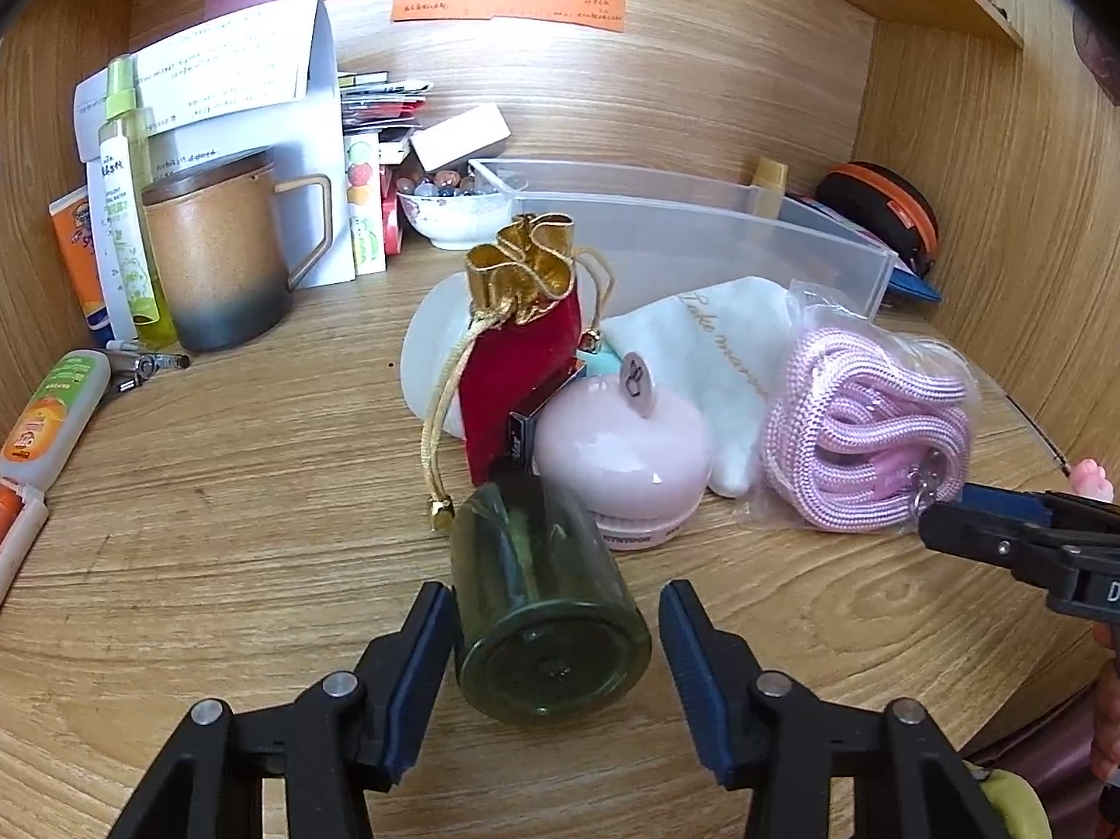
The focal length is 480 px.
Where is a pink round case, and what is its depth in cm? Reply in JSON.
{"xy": [625, 455], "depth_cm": 13.9}
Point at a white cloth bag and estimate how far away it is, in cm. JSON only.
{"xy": [722, 358], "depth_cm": 18.9}
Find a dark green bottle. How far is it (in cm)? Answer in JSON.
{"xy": [547, 614], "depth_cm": 8.6}
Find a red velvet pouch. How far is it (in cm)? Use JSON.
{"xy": [524, 366], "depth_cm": 13.5}
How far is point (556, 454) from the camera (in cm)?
14.2
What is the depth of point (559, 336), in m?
0.133
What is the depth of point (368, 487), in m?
0.169
